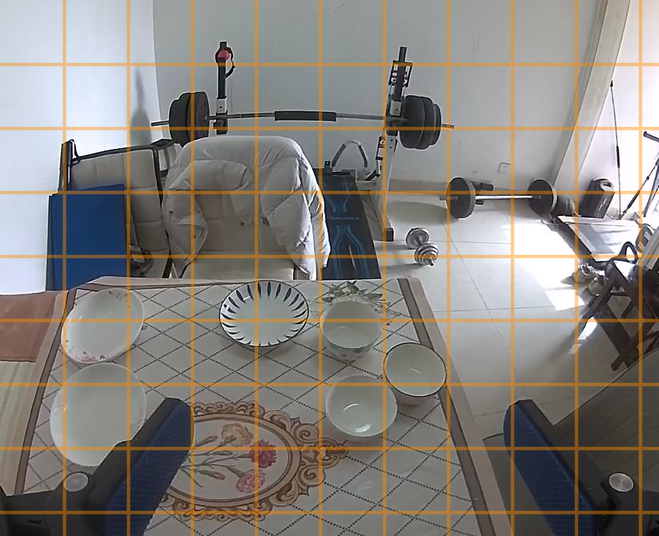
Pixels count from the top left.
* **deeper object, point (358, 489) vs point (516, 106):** point (516, 106)
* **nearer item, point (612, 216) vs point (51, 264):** point (51, 264)
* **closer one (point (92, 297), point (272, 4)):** point (92, 297)
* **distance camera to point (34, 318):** 27.5 inches
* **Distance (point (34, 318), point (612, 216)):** 159.7 inches
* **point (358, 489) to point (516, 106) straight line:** 106.2 inches
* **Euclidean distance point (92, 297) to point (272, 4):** 76.6 inches
